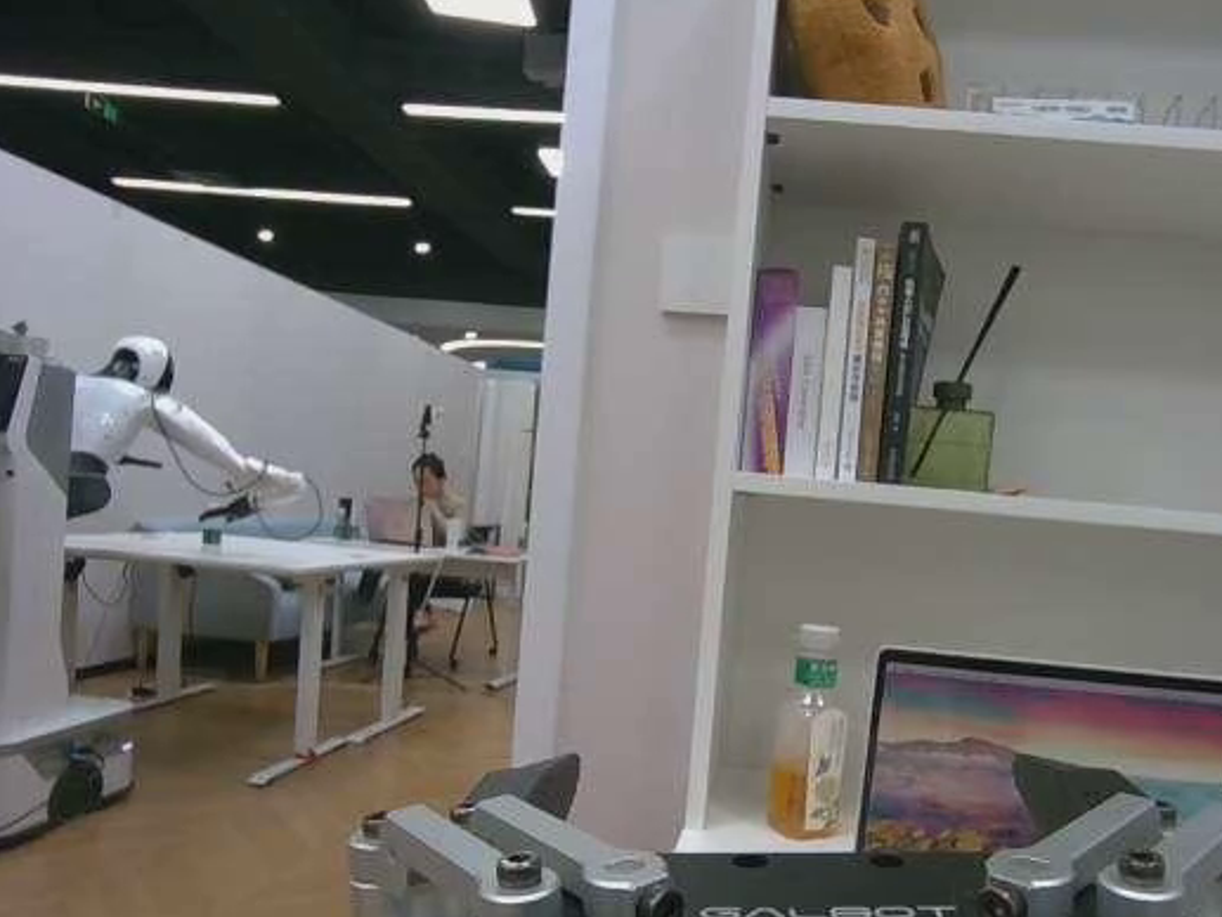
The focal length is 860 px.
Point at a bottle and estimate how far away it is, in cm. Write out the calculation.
Location: (811, 724)
Endpoints: (778, 729), (844, 734)
Span in pixels = sqrt((844 - 778)^2 + (734 - 729)^2) = 66 px
Physical span: about 6.0 cm
Depth = focal length * physical span / span in pixels = 860 * 6.0 / 66 = 78.2 cm
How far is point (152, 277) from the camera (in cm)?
353.5
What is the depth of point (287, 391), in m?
4.261
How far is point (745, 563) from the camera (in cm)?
97.2
